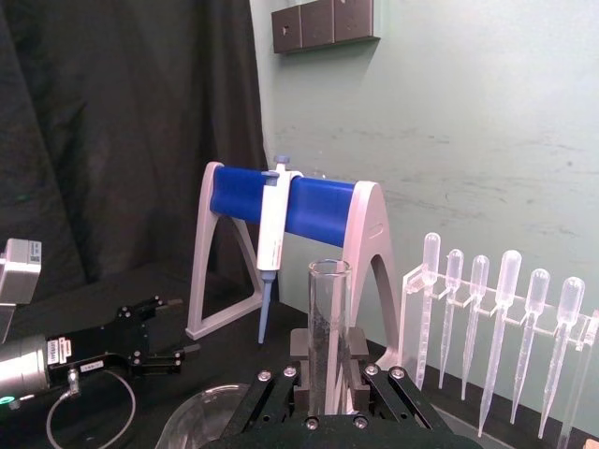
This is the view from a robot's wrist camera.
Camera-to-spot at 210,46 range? 82.3 cm
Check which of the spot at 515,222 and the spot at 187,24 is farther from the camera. the spot at 187,24
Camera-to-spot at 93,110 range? 70.6 cm
